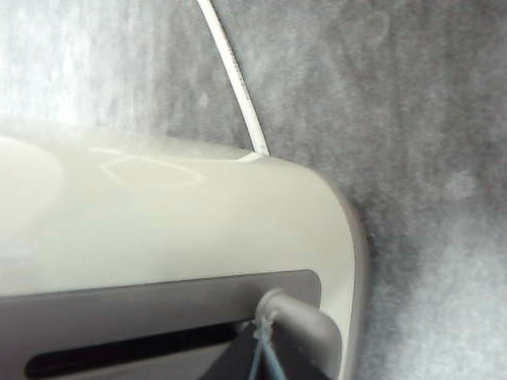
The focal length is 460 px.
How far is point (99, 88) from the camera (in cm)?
44.2
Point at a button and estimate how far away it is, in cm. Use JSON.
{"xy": [297, 317], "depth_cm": 13.6}
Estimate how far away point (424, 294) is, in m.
0.186
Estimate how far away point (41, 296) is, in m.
0.105
